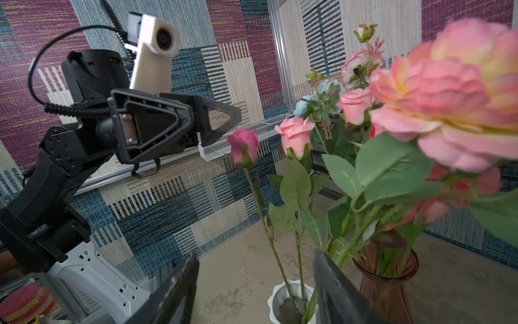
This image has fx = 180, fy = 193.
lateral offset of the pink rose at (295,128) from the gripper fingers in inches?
right 2.2 inches
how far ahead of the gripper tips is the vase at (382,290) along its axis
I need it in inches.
about 4.5 inches
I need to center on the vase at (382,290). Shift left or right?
right
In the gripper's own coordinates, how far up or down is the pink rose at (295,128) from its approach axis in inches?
up 0.5 inches
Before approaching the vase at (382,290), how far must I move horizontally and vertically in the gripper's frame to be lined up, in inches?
right 8.3 inches, then down 9.0 inches
